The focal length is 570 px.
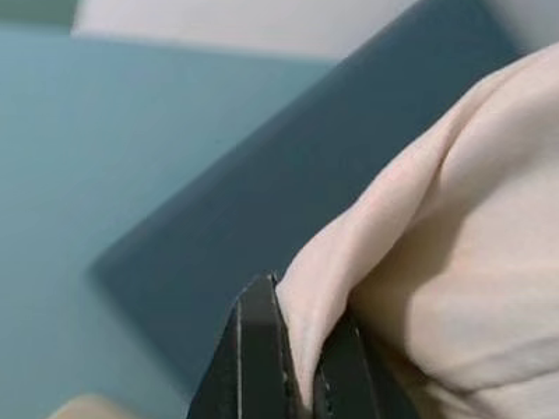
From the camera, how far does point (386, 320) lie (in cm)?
9.2

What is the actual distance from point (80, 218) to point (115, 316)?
0.16 meters

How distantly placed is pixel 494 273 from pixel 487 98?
0.03m

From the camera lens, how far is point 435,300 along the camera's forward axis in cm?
9.0

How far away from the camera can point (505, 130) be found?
8.8 cm

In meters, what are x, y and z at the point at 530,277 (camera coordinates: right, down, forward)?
(0.036, 0.010, 0.084)

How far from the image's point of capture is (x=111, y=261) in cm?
79.2

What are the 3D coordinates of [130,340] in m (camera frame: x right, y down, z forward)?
(-0.237, 0.207, 0.880)

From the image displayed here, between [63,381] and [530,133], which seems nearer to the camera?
[530,133]

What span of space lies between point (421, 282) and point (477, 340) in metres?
0.01

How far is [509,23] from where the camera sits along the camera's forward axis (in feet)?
2.93

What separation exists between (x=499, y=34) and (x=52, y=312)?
82.4 cm

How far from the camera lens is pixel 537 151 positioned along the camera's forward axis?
9.0 centimetres

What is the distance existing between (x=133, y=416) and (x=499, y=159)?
883 mm

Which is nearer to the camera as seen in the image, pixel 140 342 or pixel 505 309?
pixel 505 309

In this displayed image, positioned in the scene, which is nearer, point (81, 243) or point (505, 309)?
point (505, 309)

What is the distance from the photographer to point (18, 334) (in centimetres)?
84.0

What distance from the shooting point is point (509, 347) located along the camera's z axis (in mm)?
81

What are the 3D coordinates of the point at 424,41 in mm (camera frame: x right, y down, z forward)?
(225, -263, 909)

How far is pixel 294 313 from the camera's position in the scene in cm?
8.5
